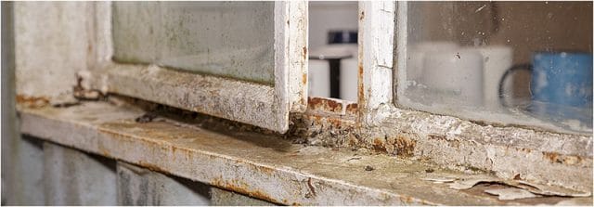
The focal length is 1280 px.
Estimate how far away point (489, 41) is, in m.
1.543
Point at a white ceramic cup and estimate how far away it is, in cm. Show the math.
Pixel: (455, 76)
Edges: (424, 58), (483, 91)
Span in pixels = √((483 − 424)² + (91 − 58)²) = 68 px
Actual span ≈ 8.2 cm
Distance from the camera = focal length × actual span / span in pixels = 1280 × 8.2 / 68 = 154.4 cm
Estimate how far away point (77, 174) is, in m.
2.028
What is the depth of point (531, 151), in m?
1.426
